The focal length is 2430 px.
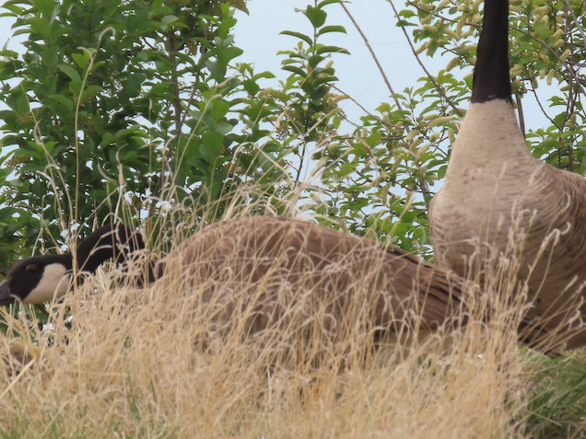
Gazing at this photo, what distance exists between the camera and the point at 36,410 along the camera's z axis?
8.16 meters

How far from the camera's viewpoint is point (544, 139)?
1769cm

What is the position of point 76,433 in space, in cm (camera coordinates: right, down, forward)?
(-69, 68, 775)

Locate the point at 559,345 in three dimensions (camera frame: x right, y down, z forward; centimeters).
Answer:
(114, 54, 1040)

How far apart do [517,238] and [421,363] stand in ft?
2.28

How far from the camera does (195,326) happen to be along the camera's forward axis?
29.1ft

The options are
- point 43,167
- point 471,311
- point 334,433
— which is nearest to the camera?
point 334,433

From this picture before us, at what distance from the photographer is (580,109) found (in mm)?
18363

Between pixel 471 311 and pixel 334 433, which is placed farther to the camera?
pixel 471 311

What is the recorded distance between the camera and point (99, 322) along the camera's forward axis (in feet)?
29.5

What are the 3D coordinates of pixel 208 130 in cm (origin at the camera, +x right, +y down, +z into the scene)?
(-47, -50, 1360)

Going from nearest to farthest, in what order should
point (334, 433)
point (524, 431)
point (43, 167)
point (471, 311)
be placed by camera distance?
point (334, 433), point (471, 311), point (524, 431), point (43, 167)

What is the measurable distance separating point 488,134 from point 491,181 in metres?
0.29

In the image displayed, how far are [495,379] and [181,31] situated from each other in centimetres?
703

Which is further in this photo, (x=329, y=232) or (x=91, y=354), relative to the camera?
(x=329, y=232)

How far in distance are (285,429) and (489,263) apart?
7.00 ft

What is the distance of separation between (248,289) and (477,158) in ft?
4.49

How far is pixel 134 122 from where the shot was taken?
14145mm

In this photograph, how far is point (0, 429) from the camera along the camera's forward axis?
8.06 m

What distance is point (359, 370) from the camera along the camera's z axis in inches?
325

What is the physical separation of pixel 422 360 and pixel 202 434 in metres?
2.97

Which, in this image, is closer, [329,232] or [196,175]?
[329,232]

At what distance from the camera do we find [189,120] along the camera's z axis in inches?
554
